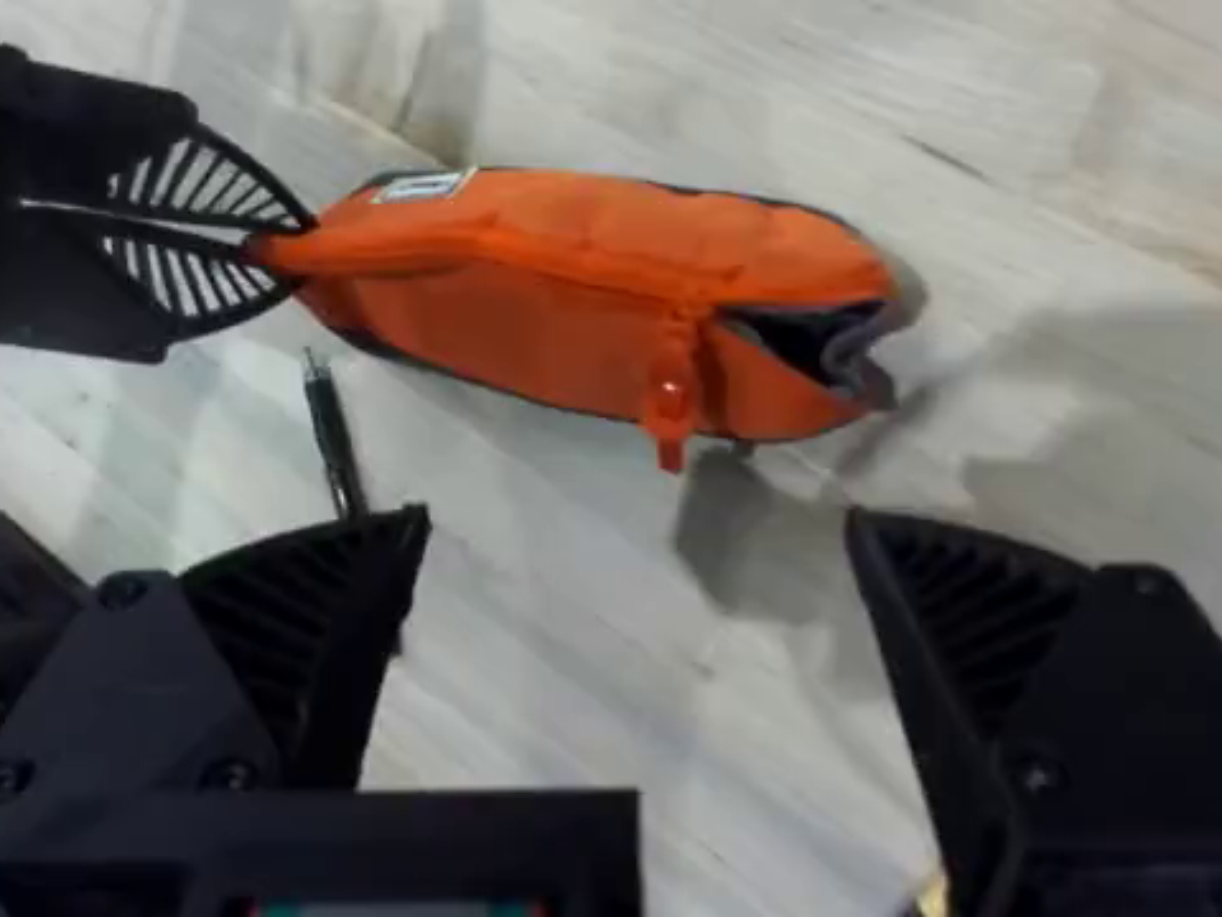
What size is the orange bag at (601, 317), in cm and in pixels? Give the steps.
Physical size: about 20.6 cm
Opposite edges: (275, 269), (864, 356)
Size in pixels = sqrt((864 - 275)^2 + (356 - 269)^2) = 595 px
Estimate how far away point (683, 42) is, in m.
0.355
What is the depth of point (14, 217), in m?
0.279
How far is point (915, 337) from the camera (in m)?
0.332
